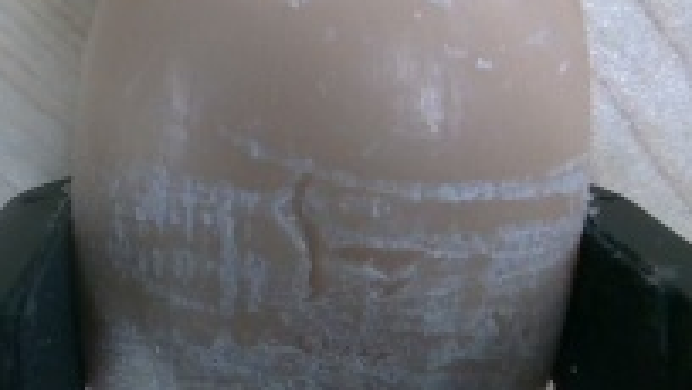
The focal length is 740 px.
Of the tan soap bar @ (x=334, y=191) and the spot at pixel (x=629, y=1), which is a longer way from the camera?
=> The spot at pixel (x=629, y=1).
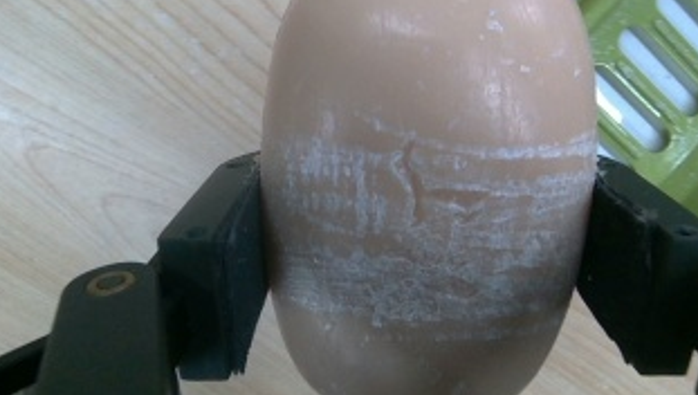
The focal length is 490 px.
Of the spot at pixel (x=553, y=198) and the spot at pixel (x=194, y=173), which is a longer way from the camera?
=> The spot at pixel (x=194, y=173).
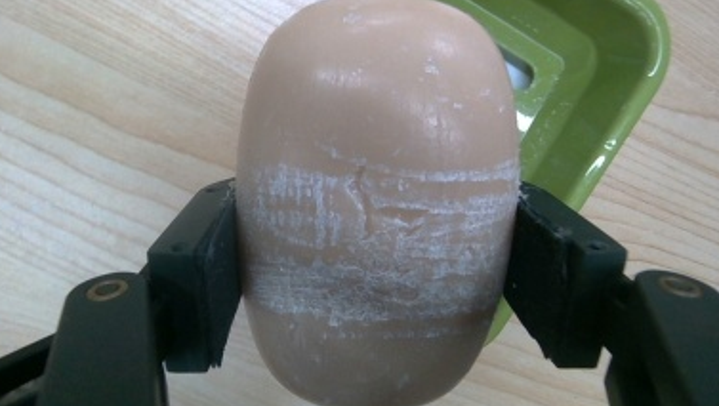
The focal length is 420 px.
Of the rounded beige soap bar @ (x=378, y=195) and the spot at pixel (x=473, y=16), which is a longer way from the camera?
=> The spot at pixel (x=473, y=16).
